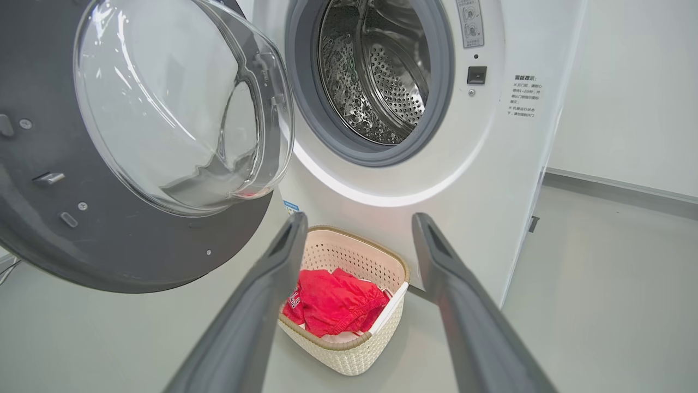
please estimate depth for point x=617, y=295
Its depth is about 547 millimetres.
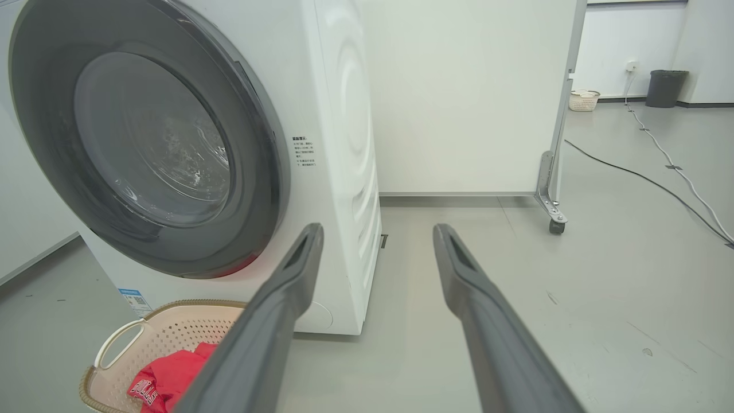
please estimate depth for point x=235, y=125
Its depth is about 385 millimetres.
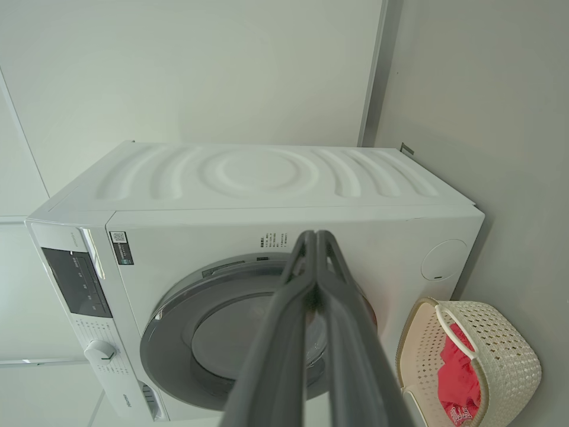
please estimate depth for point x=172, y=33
Its depth is about 850 millimetres.
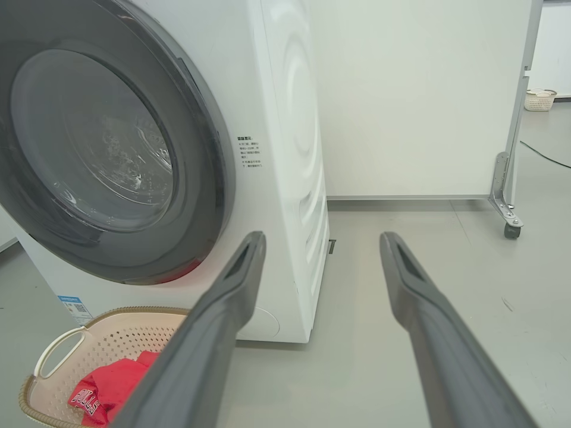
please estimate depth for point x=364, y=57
Its depth is about 867 millimetres.
